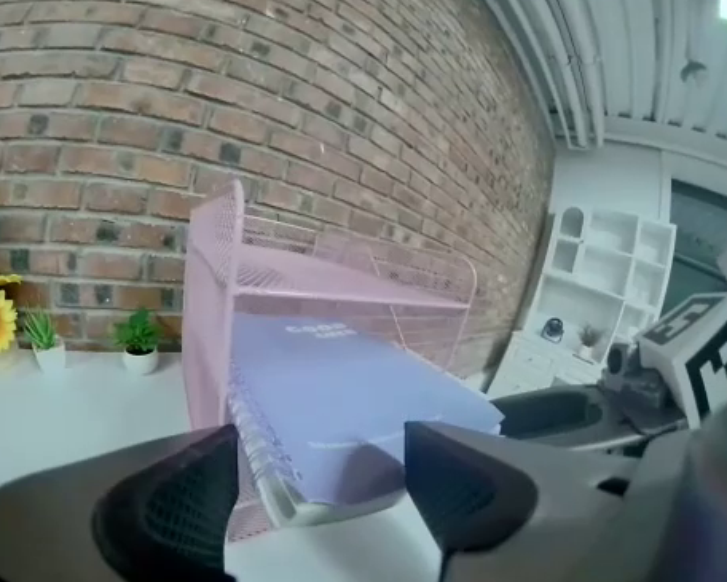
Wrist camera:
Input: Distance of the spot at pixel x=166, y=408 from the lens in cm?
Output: 24
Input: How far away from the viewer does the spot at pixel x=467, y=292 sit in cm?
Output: 25
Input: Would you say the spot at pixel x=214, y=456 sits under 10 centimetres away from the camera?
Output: yes
